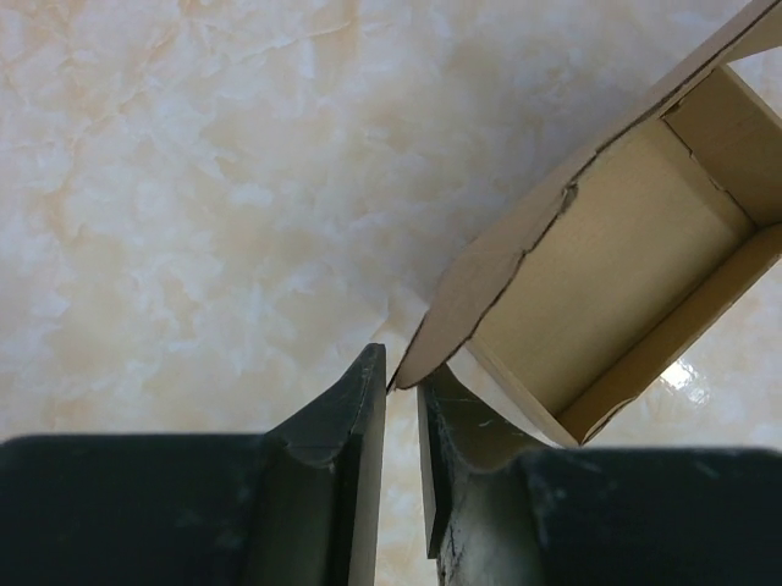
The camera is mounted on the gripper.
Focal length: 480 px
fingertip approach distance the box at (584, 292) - 3.8 inches
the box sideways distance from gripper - right 4.1 inches
